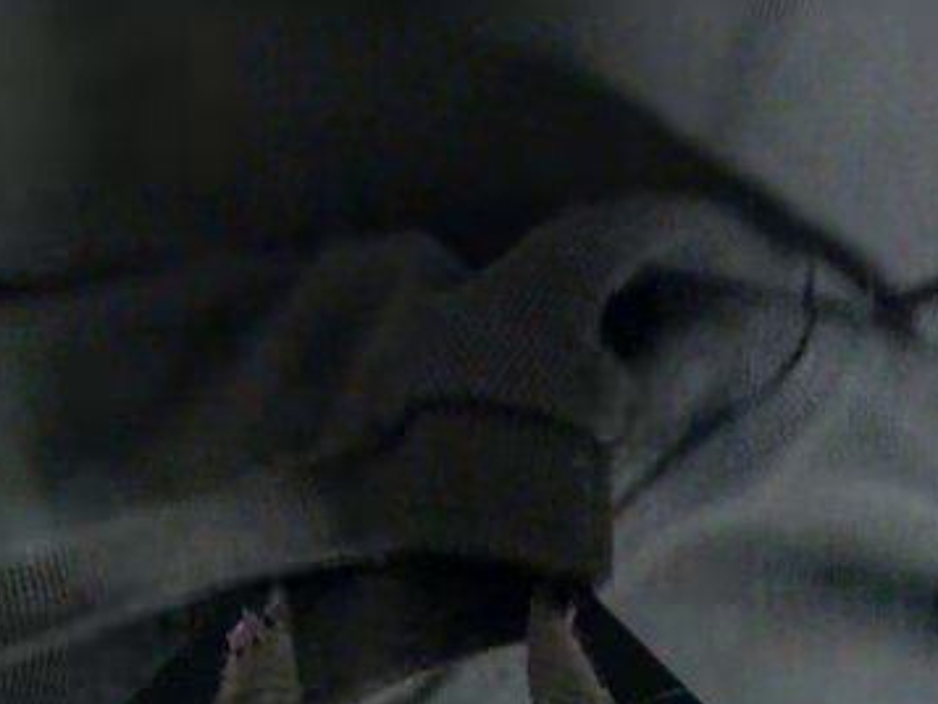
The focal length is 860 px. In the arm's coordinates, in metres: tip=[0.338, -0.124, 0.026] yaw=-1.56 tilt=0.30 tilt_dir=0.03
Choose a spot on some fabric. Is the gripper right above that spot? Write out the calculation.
Fabric: at (482, 466)
Where the gripper would land: (403, 566)
Offset right in the image ≈ 0.009 m
Offset up in the image ≈ 0.014 m
Image right, in the arm's axes = (cos(yaw), sin(yaw)) = (cos(-1.56), sin(-1.56)) = (0.011, -1.000)
Image up, in the arm's axes = (-sin(yaw), cos(yaw)) = (1.000, 0.011)
Move = offset right · image right + offset up · image up = 0.009 · (0.011, -1.000) + 0.014 · (1.000, 0.011) = (0.014, -0.009) m
Goal = tip + move = (0.338, -0.124) + (0.014, -0.009) = (0.352, -0.133) m
Distance to move = √(0.014² + (-0.009)²) = 0.017 m
Lined up (within 0.02 m)? 0.017 < 0.02, so yes
